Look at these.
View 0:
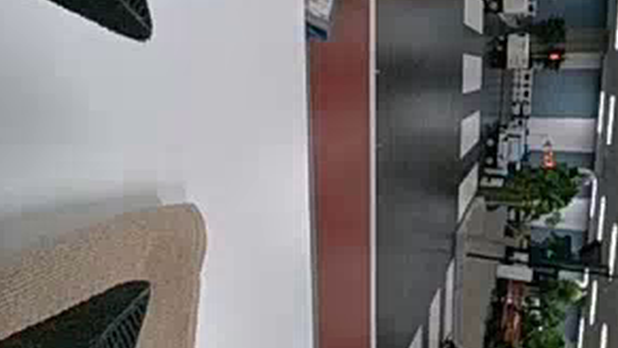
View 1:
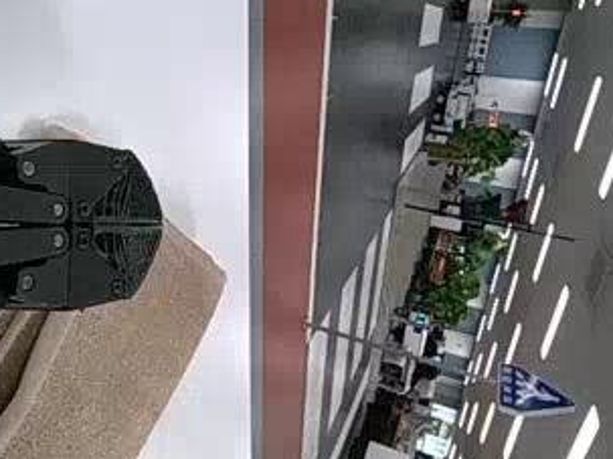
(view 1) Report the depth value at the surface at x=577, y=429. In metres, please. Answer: about 4.9 m
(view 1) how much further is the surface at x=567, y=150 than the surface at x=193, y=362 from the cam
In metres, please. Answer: about 8.1 m
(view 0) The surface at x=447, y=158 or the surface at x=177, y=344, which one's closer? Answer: the surface at x=177, y=344
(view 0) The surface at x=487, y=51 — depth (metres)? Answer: about 8.5 m
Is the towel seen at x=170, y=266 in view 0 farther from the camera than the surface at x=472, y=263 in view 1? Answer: no
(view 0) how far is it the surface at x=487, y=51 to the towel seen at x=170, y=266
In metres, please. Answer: about 9.2 m
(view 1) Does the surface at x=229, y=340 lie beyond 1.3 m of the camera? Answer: no
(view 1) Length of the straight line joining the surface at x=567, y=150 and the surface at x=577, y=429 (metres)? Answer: about 5.7 m
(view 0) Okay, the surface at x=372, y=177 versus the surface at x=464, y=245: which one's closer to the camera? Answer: the surface at x=372, y=177
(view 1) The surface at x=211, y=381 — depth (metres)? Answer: about 0.5 m
